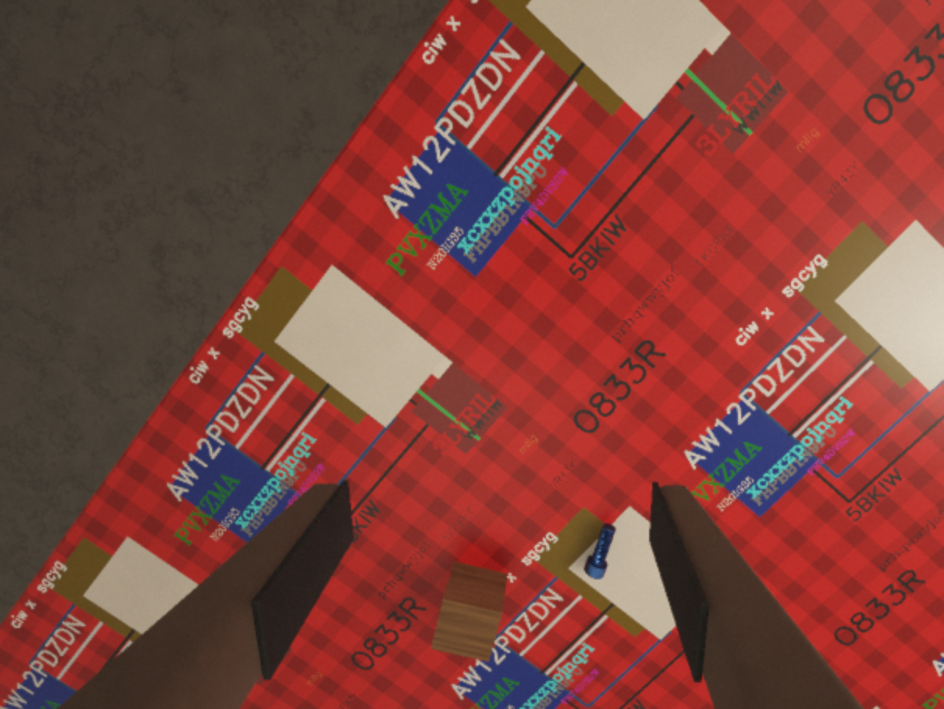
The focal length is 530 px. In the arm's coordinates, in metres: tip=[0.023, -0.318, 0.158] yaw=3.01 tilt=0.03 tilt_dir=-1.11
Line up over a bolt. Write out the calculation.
Bolt: pixel (599, 553)
Spot straight below the gripper: (523, 387)
Gap right in the image ≈ 0.033 m
Gap up in the image ≈ -0.071 m
Image right, in the arm's axes = (cos(yaw), sin(yaw)) = (cos(3.01), sin(3.01)) = (-0.991, 0.131)
Image up, in the arm's axes = (-sin(yaw), cos(yaw)) = (-0.131, -0.991)
Move = gap right · image right + gap up · image up = 0.033 · (-0.991, 0.131) + (-0.071) · (-0.131, -0.991) = (-0.023, 0.075) m
Goal = tip + move = (0.023, -0.318) + (-0.023, 0.075) = (0.000, -0.243) m
Distance to move = √((-0.023)² + 0.075²) = 0.078 m
Lined up to begin with (within 0.02 m)? 0.078 ≥ 0.02, so no
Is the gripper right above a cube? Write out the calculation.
Cube: pixel (470, 611)
Spot straight below the gripper: (523, 387)
Gap right in the image ≈ -0.021 m
Gap up in the image ≈ -0.087 m
Image right, in the arm's axes = (cos(yaw), sin(yaw)) = (cos(3.01), sin(3.01)) = (-0.991, 0.131)
Image up, in the arm's axes = (-sin(yaw), cos(yaw)) = (-0.131, -0.991)
Move = gap right · image right + gap up · image up = -0.021 · (-0.991, 0.131) + (-0.087) · (-0.131, -0.991) = (0.032, 0.083) m
Goal = tip + move = (0.023, -0.318) + (0.032, 0.083) = (0.055, -0.235) m
Distance to move = √(0.032² + 0.083²) = 0.089 m
Lined up (within 0.02 m)? 0.089 ≥ 0.02, so no
